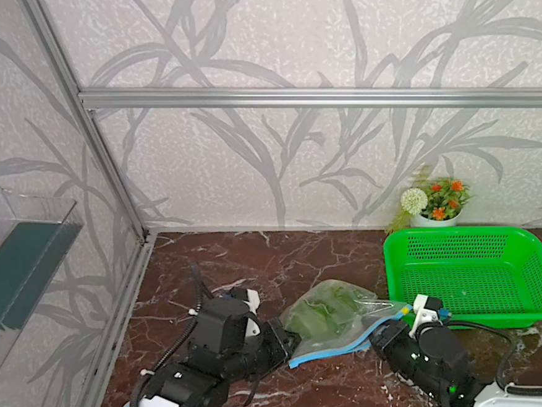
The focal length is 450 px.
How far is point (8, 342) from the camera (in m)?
0.633
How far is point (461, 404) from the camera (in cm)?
67.2
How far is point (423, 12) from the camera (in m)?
0.855
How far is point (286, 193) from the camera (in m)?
1.184
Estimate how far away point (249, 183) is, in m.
1.158
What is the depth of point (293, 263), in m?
1.162
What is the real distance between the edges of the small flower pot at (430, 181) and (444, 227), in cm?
11.8
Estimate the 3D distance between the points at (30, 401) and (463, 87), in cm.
105.9
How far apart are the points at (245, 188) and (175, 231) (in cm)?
24.5
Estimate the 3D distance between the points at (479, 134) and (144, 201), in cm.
85.7
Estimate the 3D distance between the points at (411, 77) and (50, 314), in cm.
87.8
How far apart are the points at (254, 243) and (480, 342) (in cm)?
62.3
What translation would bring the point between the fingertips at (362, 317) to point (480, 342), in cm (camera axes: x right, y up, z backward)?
26.8, -7.0, -14.8
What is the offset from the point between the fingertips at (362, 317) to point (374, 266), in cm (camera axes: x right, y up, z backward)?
4.6, 9.9, -30.3
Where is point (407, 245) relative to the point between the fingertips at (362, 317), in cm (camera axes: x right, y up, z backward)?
12.4, 15.0, -25.9
